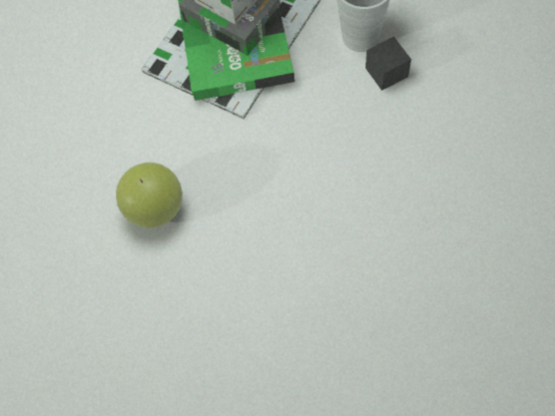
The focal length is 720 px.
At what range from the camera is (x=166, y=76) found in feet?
3.205

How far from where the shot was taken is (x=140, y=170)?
0.854 meters

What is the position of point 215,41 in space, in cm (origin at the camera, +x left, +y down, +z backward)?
(8.5, -22.6, -96.6)

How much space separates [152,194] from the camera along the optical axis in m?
0.841

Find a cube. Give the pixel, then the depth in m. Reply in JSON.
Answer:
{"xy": [387, 63], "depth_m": 0.924}

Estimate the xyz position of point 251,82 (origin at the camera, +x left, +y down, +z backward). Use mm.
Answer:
(35, -166, -941)

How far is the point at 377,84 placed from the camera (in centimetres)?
95.8

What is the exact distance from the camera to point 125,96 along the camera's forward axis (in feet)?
3.216

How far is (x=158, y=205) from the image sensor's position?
84.4 cm

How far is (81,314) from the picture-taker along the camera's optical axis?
86.4 cm

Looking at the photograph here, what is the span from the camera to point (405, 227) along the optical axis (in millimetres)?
880
